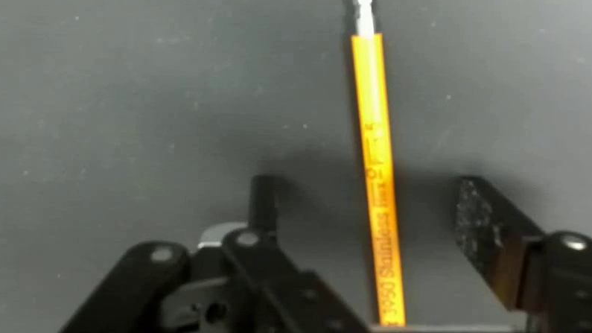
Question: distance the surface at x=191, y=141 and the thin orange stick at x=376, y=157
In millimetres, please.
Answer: 56

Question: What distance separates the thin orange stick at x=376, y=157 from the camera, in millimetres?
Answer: 160

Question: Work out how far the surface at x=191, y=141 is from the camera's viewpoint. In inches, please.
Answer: 6.5

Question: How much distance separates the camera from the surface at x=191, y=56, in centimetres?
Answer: 15.7

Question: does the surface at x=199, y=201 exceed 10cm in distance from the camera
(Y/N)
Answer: Y

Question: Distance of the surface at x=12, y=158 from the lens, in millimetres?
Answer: 170

